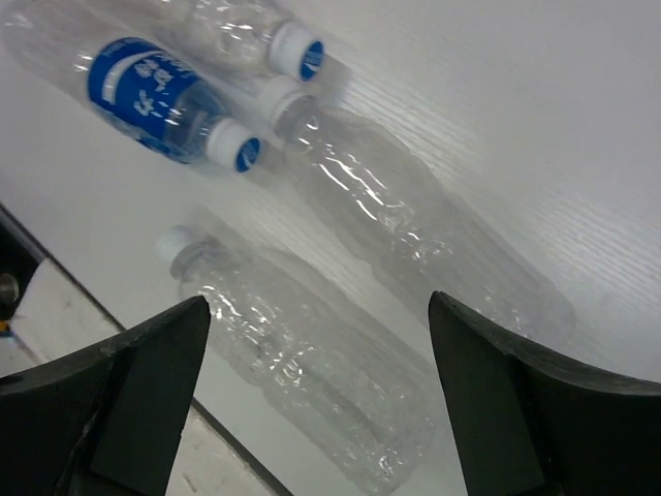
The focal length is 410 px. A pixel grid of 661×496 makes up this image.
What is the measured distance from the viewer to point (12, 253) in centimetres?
38.0

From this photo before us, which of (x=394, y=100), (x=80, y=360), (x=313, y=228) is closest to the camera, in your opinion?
(x=80, y=360)

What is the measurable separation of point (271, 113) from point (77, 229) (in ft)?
0.74

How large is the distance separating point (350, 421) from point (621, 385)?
23.1cm

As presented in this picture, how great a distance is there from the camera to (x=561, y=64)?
0.722 ft

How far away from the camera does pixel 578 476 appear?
63mm

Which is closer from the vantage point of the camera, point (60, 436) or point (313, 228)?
point (60, 436)

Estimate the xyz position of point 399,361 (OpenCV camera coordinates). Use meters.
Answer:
(0.043, 0.070, 0.260)

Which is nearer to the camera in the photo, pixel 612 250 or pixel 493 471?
pixel 493 471

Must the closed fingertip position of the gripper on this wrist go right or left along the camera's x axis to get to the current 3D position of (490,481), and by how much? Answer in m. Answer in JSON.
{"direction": "right", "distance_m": 0.042}

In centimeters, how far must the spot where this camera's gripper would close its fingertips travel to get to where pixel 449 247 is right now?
12.4

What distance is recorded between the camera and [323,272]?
275 mm

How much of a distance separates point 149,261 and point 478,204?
0.25 m

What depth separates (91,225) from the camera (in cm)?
34.6

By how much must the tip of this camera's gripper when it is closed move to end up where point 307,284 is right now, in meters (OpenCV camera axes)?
(-0.012, 0.004, 0.130)

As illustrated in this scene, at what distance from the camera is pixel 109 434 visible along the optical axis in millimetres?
85

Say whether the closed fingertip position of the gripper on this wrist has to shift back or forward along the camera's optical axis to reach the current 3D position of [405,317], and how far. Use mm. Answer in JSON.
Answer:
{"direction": "forward", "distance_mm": 108}

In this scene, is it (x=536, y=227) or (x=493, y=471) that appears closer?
(x=493, y=471)

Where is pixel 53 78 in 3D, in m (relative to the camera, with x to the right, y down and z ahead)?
(-0.206, -0.128, 0.297)

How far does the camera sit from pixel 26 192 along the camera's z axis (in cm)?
37.2

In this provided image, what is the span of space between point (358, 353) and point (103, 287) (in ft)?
0.75

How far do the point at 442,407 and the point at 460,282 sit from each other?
0.260 ft

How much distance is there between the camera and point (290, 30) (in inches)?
9.34

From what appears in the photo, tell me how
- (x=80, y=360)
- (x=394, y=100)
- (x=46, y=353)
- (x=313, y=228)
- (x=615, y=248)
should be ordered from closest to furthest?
(x=80, y=360), (x=615, y=248), (x=394, y=100), (x=313, y=228), (x=46, y=353)

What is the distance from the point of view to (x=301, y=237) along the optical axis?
279 millimetres

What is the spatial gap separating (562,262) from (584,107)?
0.08 metres

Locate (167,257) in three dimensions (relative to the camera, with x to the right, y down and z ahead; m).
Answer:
(-0.109, 0.004, 0.270)
